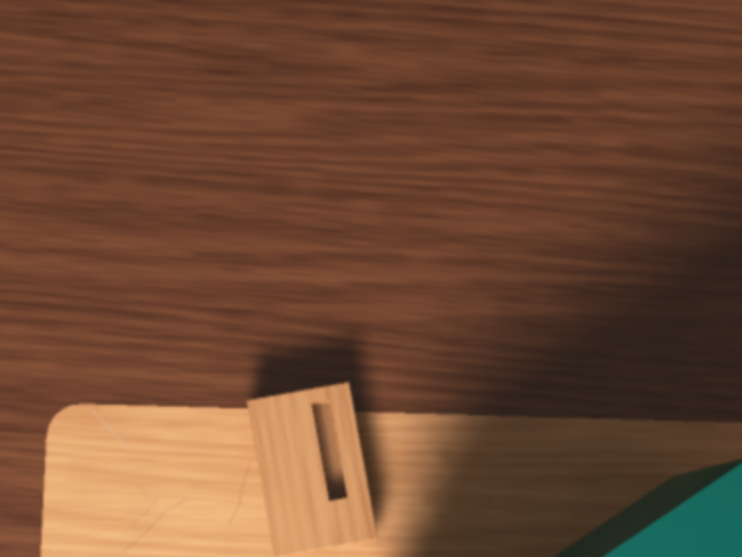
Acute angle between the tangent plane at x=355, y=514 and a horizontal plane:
0°
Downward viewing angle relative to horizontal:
80°
